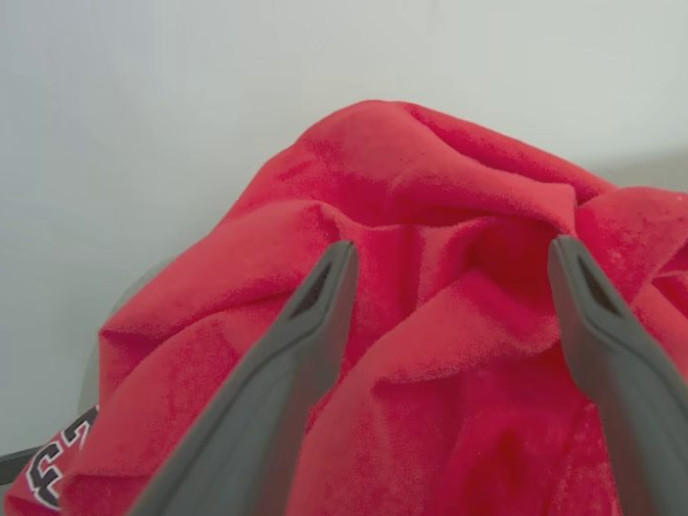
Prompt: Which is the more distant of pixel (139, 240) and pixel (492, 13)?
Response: Pixel (139, 240).

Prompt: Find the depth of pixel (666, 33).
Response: 0.374 meters.

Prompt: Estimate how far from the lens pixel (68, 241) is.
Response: 0.411 meters.

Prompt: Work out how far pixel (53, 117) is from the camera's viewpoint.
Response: 0.333 meters.

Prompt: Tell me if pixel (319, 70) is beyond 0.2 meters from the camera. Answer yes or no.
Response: Yes.

